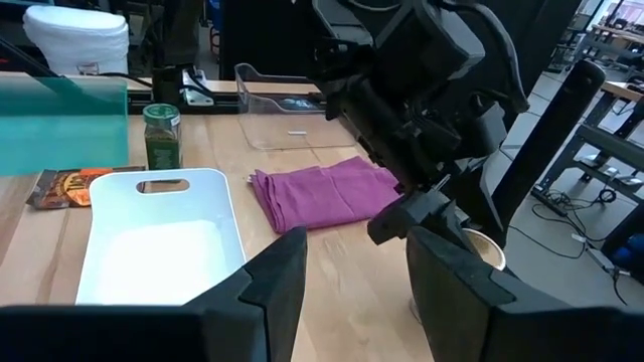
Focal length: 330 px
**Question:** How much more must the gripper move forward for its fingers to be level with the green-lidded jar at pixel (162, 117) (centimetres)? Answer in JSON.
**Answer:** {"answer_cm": 33.2}

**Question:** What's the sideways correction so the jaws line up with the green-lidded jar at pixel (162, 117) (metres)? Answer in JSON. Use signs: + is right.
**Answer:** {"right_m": -0.222}

